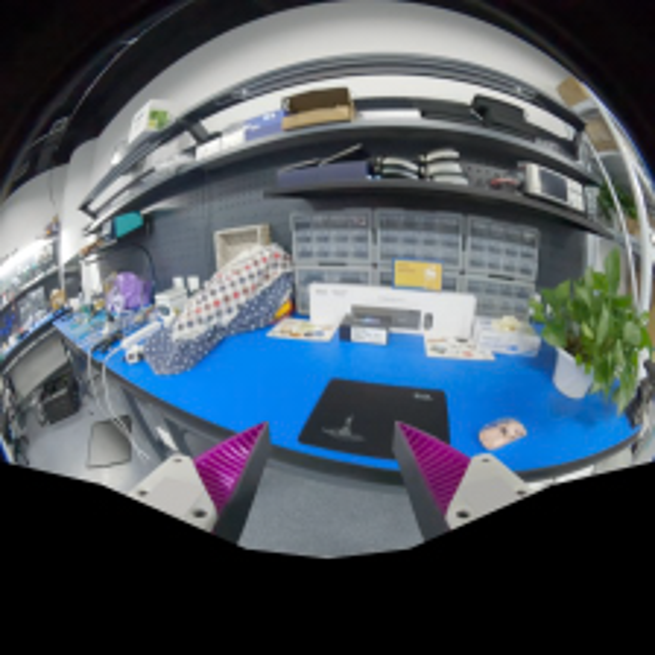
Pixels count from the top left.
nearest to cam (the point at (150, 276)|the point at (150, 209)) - the point at (150, 209)
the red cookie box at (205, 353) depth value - not found
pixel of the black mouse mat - (369, 410)
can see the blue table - yes
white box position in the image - (390, 311)
